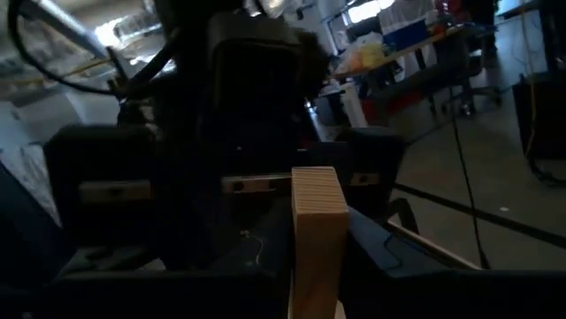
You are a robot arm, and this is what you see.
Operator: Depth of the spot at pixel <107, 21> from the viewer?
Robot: Roughly 366cm from the viewpoint.
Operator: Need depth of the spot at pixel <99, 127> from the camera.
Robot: I'd estimate 13cm.
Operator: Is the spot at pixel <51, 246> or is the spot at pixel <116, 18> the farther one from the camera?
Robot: The spot at pixel <116, 18> is the more distant one.
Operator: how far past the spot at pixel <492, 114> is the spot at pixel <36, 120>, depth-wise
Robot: 72cm farther.
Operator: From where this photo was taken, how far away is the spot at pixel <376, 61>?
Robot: The spot at pixel <376, 61> sits about 290cm away.
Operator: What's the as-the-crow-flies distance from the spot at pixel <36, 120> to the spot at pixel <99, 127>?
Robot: Estimated: 499cm.
